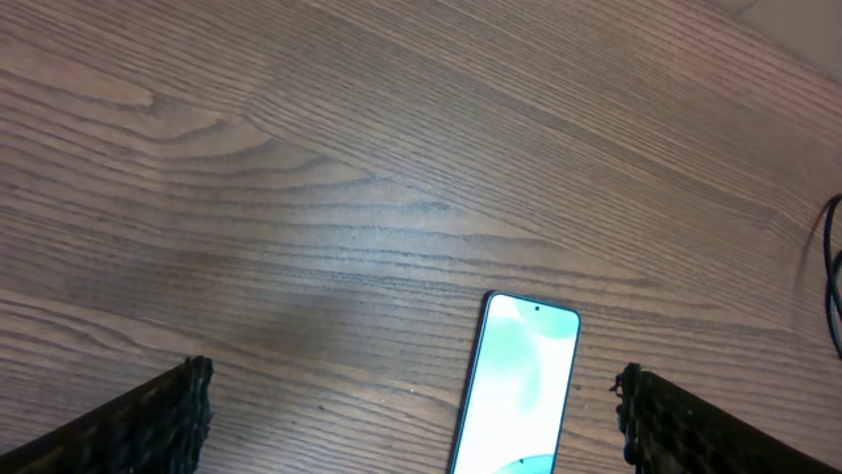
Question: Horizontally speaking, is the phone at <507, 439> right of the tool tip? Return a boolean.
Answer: true

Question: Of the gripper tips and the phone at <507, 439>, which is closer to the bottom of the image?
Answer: the phone at <507, 439>

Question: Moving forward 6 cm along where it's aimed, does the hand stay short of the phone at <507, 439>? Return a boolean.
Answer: true

